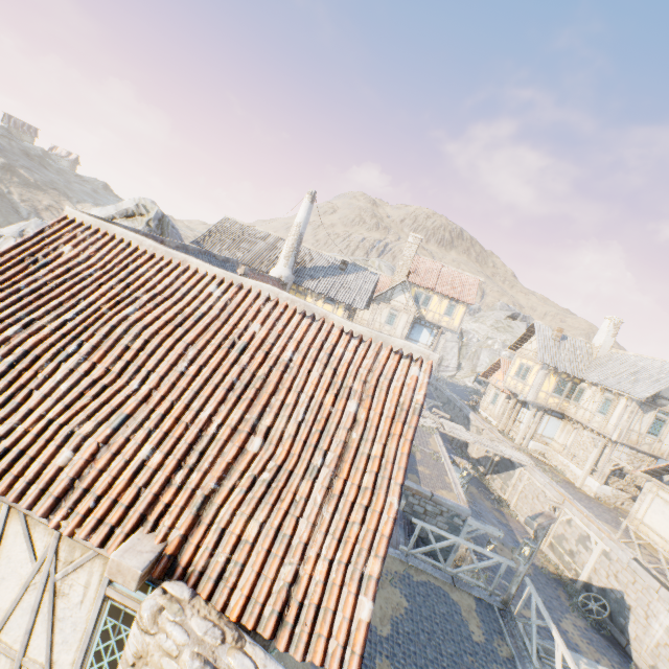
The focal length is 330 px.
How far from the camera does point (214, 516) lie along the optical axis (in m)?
3.97

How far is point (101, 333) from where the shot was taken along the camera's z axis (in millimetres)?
5176

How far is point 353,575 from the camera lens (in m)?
3.80

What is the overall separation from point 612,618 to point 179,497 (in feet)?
69.8

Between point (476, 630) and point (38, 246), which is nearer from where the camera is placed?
point (38, 246)

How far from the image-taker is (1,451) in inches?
158

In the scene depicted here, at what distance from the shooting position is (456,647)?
754 cm

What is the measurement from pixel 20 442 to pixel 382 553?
463 cm

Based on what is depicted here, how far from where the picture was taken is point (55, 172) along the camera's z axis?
229ft

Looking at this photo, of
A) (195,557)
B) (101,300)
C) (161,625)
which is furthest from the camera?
(101,300)

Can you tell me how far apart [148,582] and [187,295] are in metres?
4.16

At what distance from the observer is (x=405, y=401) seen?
5270 millimetres

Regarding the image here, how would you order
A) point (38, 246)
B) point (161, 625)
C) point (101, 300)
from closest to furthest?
point (161, 625) < point (101, 300) < point (38, 246)

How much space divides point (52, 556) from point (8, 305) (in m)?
3.83

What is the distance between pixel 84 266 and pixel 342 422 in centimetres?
533

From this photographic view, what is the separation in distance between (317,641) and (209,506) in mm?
1818

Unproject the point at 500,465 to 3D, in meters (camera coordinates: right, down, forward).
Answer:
(12.92, 10.23, 26.09)

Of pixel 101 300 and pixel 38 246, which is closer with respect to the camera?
pixel 101 300

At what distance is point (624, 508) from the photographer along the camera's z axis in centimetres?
2205

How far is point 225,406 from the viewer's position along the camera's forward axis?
15.9 ft

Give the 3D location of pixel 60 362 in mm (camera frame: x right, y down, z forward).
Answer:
(-3941, 398, 4805)

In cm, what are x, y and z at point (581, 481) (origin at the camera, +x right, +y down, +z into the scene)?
(1674, 995, 2266)

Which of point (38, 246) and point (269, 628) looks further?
point (38, 246)
